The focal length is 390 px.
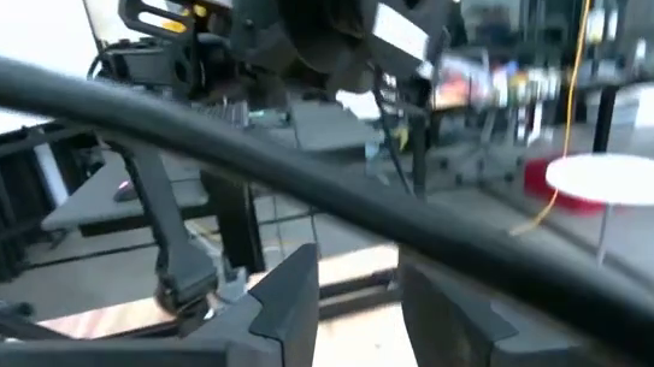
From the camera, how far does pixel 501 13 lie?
3.546 m

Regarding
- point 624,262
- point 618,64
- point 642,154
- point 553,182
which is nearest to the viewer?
point 553,182

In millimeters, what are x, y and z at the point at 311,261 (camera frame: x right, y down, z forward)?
(-4, 18, 91)

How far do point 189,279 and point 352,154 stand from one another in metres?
0.469

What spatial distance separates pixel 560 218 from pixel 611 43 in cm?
227.4

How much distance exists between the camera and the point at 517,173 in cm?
309.6

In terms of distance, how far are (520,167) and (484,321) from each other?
3.460m

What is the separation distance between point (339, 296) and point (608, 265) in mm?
1857

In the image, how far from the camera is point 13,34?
2.262 m

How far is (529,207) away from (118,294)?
256.8cm

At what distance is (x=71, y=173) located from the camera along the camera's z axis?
287.9cm

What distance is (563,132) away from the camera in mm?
3441

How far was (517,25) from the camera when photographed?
357.0 centimetres

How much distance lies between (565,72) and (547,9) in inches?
67.85

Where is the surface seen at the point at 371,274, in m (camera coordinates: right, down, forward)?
(0.083, 0.171, 0.725)

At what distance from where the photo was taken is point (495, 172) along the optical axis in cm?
316.6

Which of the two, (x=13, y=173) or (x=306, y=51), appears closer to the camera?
(x=306, y=51)

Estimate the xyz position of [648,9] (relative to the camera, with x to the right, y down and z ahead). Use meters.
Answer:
(2.971, -1.615, 3.638)

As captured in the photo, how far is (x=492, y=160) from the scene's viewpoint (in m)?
3.299

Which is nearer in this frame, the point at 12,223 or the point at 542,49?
the point at 12,223

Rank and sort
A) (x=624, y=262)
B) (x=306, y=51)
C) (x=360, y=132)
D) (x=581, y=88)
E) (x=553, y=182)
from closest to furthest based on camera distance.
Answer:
(x=306, y=51), (x=360, y=132), (x=553, y=182), (x=624, y=262), (x=581, y=88)

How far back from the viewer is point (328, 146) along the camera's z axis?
88.0 cm

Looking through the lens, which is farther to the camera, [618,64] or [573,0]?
[573,0]
